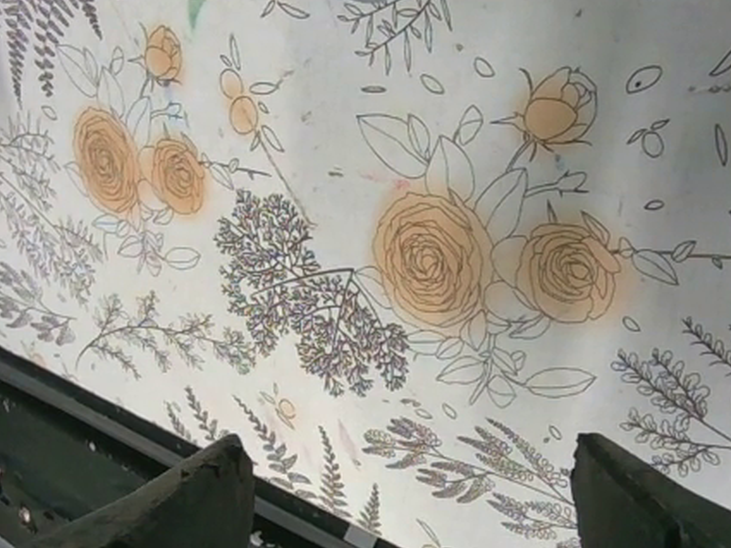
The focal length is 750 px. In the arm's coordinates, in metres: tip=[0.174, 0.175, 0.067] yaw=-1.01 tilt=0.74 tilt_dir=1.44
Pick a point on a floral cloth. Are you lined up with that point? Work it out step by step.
Floral cloth: at (685, 208)
Where the gripper would land if lowered straight down: (554, 340)
Gap right in the image: about 0.029 m
Gap up in the image: about 0.039 m
Image right, in the arm's axes = (cos(yaw), sin(yaw)) = (cos(-1.01), sin(-1.01)) = (0.532, -0.847)
Image up, in the arm's axes = (-sin(yaw), cos(yaw)) = (0.847, 0.532)
Move = gap right * image right + gap up * image up = 0.029 * (0.532, -0.847) + 0.039 * (0.847, 0.532) = (0.048, -0.004) m
Target = tip + move = (0.174, 0.175) + (0.048, -0.004) = (0.222, 0.171) m
Length of the move = sqrt(0.048^2 + (-0.004)^2) = 0.048 m
Lined up (within 0.02 m)? 0.048 >= 0.02, so no
